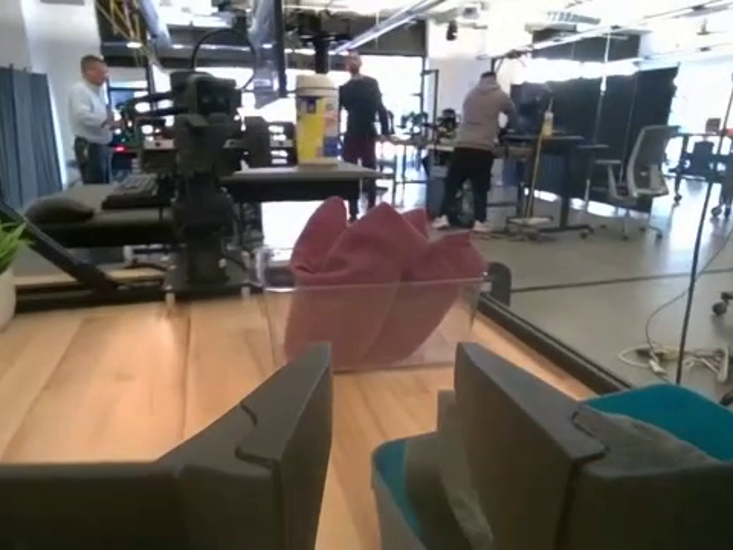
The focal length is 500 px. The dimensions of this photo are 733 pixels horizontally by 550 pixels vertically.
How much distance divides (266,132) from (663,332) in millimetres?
2682

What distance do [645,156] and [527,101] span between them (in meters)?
1.057

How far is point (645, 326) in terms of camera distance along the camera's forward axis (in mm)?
2680

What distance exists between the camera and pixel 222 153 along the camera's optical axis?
56.9cm

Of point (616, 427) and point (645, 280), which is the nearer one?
point (616, 427)

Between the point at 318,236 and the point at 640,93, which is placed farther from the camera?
the point at 640,93

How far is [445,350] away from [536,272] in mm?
3208

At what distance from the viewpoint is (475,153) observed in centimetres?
410.9

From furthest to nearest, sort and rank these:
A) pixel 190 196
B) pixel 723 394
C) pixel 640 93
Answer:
1. pixel 640 93
2. pixel 723 394
3. pixel 190 196

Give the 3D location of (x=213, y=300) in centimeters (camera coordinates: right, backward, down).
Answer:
(-23.1, -73.7, 3.8)

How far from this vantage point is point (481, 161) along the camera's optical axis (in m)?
4.144

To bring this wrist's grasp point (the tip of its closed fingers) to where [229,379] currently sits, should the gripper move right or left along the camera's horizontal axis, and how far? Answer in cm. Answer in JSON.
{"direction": "left", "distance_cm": 14.8}

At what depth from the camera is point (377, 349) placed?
1.702 ft

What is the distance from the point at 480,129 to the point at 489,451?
420.6cm

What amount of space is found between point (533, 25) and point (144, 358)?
5.109m

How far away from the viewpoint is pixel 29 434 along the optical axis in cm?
40.2

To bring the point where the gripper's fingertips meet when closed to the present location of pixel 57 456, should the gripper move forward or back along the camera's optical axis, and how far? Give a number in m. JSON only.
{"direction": "forward", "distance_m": 0.269}

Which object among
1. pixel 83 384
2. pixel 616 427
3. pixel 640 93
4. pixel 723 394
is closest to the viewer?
pixel 616 427

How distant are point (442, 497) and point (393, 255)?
267mm

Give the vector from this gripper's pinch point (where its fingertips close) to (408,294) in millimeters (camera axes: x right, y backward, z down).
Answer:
(35, -391, 0)

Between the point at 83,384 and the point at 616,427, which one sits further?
the point at 83,384

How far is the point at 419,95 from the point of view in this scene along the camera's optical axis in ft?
15.501

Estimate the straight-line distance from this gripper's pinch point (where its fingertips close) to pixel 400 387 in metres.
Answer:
0.396

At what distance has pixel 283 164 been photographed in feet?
3.882

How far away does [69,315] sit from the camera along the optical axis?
663mm

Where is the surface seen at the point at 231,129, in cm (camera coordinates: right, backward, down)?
(-15.6, -56.6, -16.8)

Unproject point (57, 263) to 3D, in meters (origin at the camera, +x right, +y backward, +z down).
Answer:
(-0.431, -0.674, -0.016)
